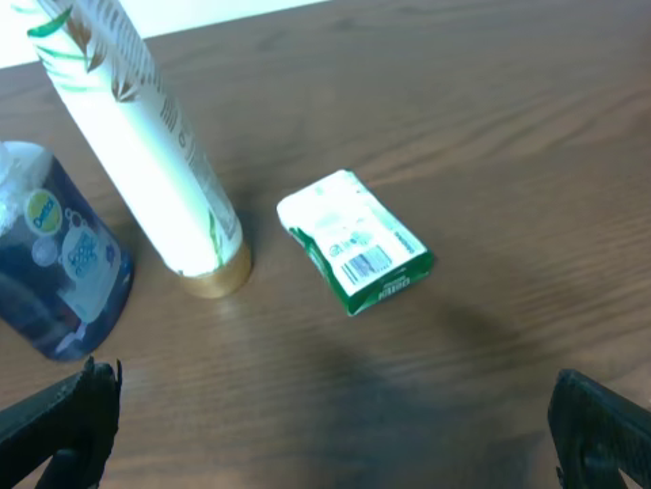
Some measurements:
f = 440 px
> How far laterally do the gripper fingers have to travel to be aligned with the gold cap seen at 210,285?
7.2 centimetres to the left
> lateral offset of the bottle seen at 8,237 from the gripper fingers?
14.7 centimetres to the left
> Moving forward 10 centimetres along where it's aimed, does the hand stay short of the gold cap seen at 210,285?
yes
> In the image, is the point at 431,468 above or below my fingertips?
below
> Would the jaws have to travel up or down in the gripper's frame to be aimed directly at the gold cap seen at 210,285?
down
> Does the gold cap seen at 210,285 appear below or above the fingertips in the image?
above
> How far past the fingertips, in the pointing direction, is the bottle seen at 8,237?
about 10.8 centimetres
